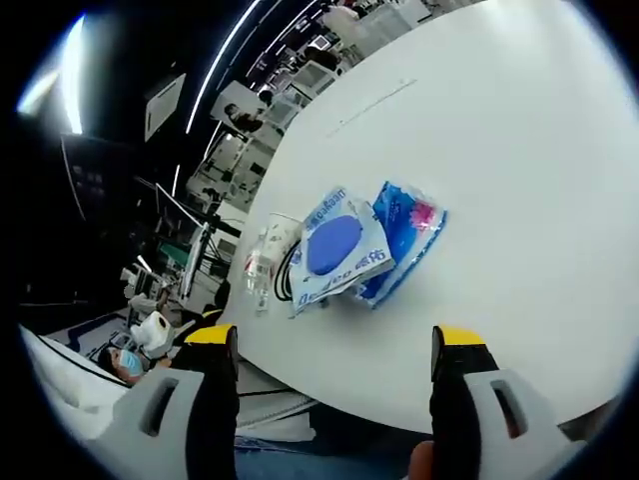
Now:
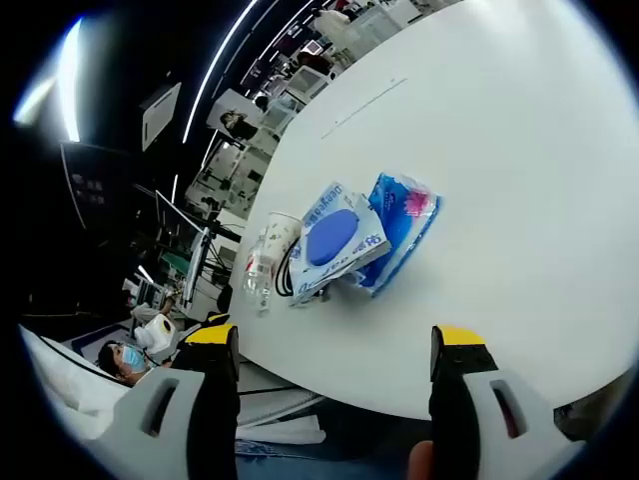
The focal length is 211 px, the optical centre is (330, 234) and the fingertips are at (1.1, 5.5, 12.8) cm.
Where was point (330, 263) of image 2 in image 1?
[331, 274]
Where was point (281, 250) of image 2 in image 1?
[280, 252]
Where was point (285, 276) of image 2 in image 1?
[284, 279]
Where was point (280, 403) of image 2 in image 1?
[277, 405]
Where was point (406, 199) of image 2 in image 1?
[412, 210]
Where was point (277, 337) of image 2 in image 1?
[275, 340]
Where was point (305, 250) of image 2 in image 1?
[305, 256]
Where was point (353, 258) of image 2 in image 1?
[356, 274]
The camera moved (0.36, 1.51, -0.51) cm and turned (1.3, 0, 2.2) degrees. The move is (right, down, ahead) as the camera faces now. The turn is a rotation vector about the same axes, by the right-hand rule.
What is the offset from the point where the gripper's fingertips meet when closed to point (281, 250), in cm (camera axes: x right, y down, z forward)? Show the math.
In image 1: (280, 252)
Lens distortion: small
Corrected for the turn = (280, 252) rotated by (-1.3, 0, -2.2) degrees = (281, 259)
Shift in y = 259 - 250 = 9 px, too small to triangulate
Depth by eye ~ 37.2 cm
Right of the camera ~ -8.9 cm
Down from the camera ~ 3.0 cm
From the fingertips = (right, down, depth) - fingertips = (-8.9, 3.0, 37.2) - (1.1, 5.5, 12.8) = (-10.0, -2.5, 24.4) cm
Would the fingertips close on that exact spot? no
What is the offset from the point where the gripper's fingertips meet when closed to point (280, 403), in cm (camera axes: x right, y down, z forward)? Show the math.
In image 1: (277, 405)
Lens distortion: too large to triangulate
Depth by eye ~ 20.3 cm
Right of the camera ~ -6.6 cm
Down from the camera ~ 22.1 cm
From the fingertips = (right, down, depth) - fingertips = (-6.6, 22.1, 20.3) - (1.1, 5.5, 12.8) = (-7.7, 16.6, 7.5) cm
Would the fingertips close on that exact spot? no
